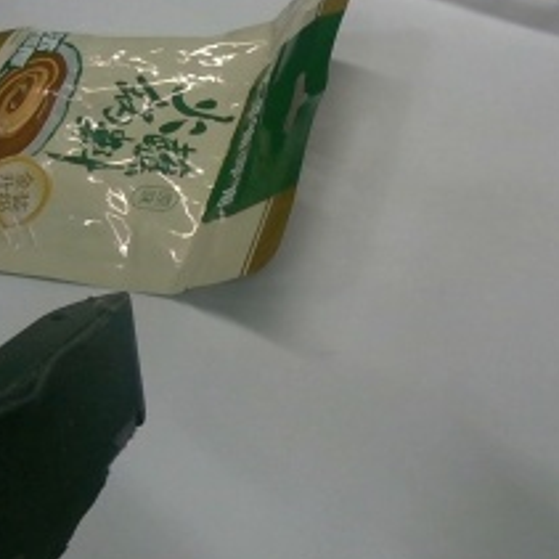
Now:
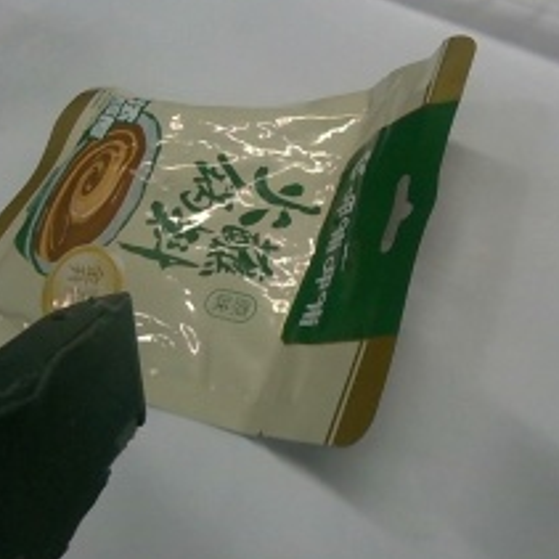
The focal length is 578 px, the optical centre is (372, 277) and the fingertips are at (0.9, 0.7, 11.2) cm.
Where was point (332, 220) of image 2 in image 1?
[243, 124]
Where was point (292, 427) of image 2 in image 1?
[212, 275]
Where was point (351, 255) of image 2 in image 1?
[259, 143]
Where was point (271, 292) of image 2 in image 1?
[191, 185]
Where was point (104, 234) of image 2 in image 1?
[31, 146]
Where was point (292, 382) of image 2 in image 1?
[211, 247]
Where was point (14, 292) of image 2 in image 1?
out of view
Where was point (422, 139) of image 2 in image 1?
[315, 44]
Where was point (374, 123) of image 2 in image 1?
[277, 44]
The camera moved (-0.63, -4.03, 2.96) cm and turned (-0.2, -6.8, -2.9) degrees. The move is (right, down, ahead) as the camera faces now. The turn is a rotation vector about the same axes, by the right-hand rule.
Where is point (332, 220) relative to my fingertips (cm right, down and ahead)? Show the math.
Same point in image 1: (243, 124)
Lens distortion: small
Corrected for the turn = (243, 124) rotated by (0.2, 6.8, 2.9) degrees = (321, 120)
Disparity in y = 120 − 220 = -100 px
Pixels from centre = 120 − 277 = -157 px
Depth = (focal length × move down − pixels from centre × move ahead) ÷ disparity = (578 × (-4.03) − (-157) × 2.96) ÷ (-100) = (-2329.34 − (-464.72)) ÷ (-100) = -1864.62 ÷ (-100) = 18.6 cm
Right of the camera = (x − centre x) × depth ÷ focal length = (332 − 372) × 18.6 ÷ 578 = -1.3 cm
Down from the camera = (y − centre y) × depth ÷ focal length = (220 − 277) × 18.6 ÷ 578 = -1.8 cm
Offset = (right, down, depth) − fingertips = (-1.3, -1.8, 18.6) − (0.9, 0.7, 11.2) = (-2.2, -2.5, 7.4) cm
Between the fingers? no
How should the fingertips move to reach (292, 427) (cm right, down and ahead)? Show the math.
Same point in image 1: (212, 275)
Lens distortion: small
Corrected for the turn = (212, 275) rotated by (0.2, 6.8, 2.9) degrees = (284, 267)
Disparity in y = 267 − 427 = -160 px
Pixels from centre = 267 − 277 = -10 px
Depth = (focal length × move down − pixels from centre × move ahead) ÷ disparity = (578 × (-4.03) − (-10) × 2.96) ÷ (-160) = (-2329.34 − (-29.6)) ÷ (-160) = -2299.74 ÷ (-160) = 14.4 cm
Right of the camera = (x − centre x) × depth ÷ focal length = (292 − 372) × 14.4 ÷ 578 = -2.0 cm
Down from the camera = (y − centre y) × depth ÷ focal length = (427 − 277) × 14.4 ÷ 578 = 3.7 cm
Offset = (right, down, depth) − fingertips = (-2.0, 3.7, 14.4) − (0.9, 0.7, 11.2) = (-2.9, 3.0, 3.2) cm
Between the fingers? no
